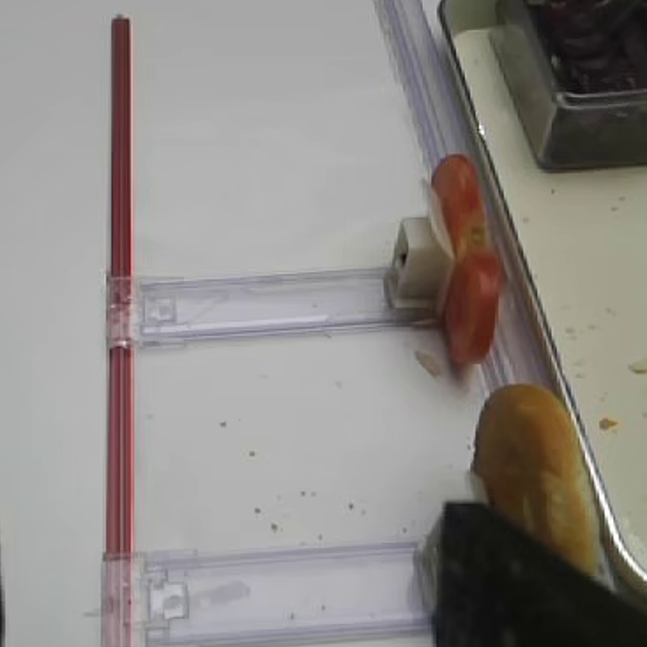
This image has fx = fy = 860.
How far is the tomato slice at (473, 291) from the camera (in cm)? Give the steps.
Real size ≈ 4.8 cm
Opposite edges: (462, 365), (480, 250)
Size in the image = √((480 − 462)² + (365 − 250)²) = 116 px
Depth = focal length × real size / size in the image = 860 × 4.8 / 116 = 35.6 cm
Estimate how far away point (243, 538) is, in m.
0.345
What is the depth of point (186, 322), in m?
0.404
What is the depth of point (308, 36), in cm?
51.6
